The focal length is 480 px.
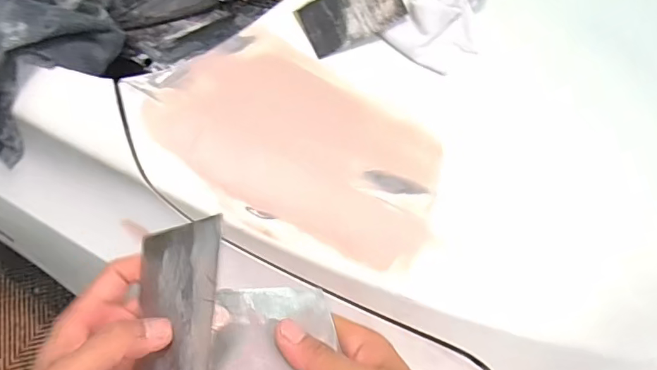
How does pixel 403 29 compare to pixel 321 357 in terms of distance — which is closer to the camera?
pixel 321 357

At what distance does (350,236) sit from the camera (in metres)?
0.512

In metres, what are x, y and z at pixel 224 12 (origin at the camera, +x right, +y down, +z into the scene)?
(-0.128, -0.212, 0.595)

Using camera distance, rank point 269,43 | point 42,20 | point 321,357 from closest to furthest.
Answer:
point 321,357 → point 42,20 → point 269,43

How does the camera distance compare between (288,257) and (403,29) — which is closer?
(288,257)

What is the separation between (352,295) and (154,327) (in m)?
0.280

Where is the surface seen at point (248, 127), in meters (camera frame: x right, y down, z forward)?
(-0.086, -0.062, 0.523)

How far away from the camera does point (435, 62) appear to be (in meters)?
0.581

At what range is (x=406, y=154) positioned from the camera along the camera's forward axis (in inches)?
21.21

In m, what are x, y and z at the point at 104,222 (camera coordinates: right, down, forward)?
(-0.260, 0.044, 0.553)

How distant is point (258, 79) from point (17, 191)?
31.7 centimetres

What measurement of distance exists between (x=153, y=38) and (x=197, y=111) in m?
0.124

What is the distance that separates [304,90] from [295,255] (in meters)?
0.186

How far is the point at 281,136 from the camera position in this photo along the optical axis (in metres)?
0.527

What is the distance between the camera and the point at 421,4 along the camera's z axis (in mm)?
565

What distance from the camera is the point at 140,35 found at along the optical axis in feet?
1.846

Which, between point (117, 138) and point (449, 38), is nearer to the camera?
point (117, 138)

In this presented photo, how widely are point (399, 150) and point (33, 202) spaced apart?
43.4 centimetres

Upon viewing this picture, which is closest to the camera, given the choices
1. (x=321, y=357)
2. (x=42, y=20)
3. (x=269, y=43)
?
(x=321, y=357)

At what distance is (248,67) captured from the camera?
0.544 m

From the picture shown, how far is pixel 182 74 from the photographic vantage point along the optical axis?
526 millimetres

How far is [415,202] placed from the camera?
531 mm

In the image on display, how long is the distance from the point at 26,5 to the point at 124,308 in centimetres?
35.0
